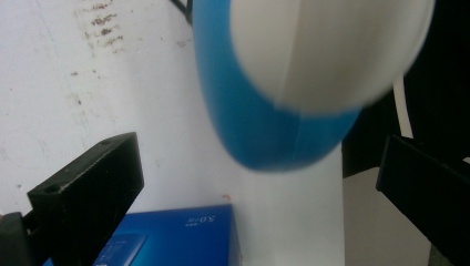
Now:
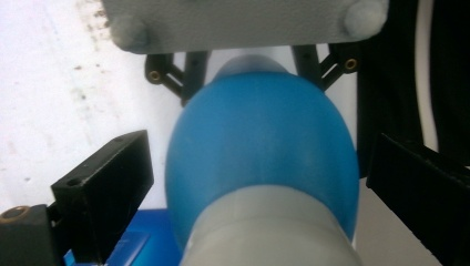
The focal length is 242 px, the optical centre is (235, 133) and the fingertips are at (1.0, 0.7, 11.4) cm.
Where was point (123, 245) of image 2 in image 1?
[121, 246]
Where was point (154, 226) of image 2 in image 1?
[152, 227]
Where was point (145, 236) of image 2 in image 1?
[143, 237]
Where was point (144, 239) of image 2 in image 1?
[142, 240]
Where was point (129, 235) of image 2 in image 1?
[126, 237]
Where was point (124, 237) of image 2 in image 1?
[120, 239]
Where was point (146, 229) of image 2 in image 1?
[144, 231]
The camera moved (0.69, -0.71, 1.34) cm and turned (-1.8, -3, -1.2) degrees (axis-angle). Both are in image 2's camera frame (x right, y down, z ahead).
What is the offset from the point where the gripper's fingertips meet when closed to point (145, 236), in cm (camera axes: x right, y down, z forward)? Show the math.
Match in image 1: (143, 237)
Lens distortion: small
With the camera's turn undone = (143, 237) rotated by (1.8, 3, 1.2) degrees = (156, 225)
Parallax in x = 156 − 145 = 11 px
Pixels from centre = 156 − 235 = -79 px
Depth = (focal length × move right − pixels from centre × move ahead) ÷ parallax = (242 × 0.69 − (-79) × 1.34) ÷ 11 = (166.98 − (-105.86)) ÷ 11 = 272.84 ÷ 11 = 24.8 cm
Right of the camera ≈ -9.3 cm
Down from the camera ≈ 10.7 cm
From the fingertips = (right, down, depth) − fingertips = (-9.3, 10.7, 24.8) − (1.0, 0.7, 11.4) = (-10.3, 10.0, 13.4) cm
Would closing now pinch that exact spot? no
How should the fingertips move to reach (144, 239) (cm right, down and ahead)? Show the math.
Match in image 1: (142, 240)
Lens distortion: small
With the camera's turn undone = (142, 240) rotated by (1.8, 3, 1.2) degrees = (155, 227)
Parallax in y = 227 − 239 = -12 px
Pixels from centre = 227 − 133 = 94 px
Depth = (focal length × move down − pixels from centre × move ahead) ÷ parallax = (242 × (-0.71) − 94 × 1.34) ÷ (-12) = (-171.82 − 125.96) ÷ (-12) = -297.78 ÷ (-12) = 24.8 cm
Right of the camera ≈ -9.4 cm
Down from the camera ≈ 11.1 cm
From the fingertips = (right, down, depth) − fingertips = (-9.4, 11.1, 24.8) − (1.0, 0.7, 11.4) = (-10.4, 10.4, 13.4) cm
Would closing now pinch that exact spot? no
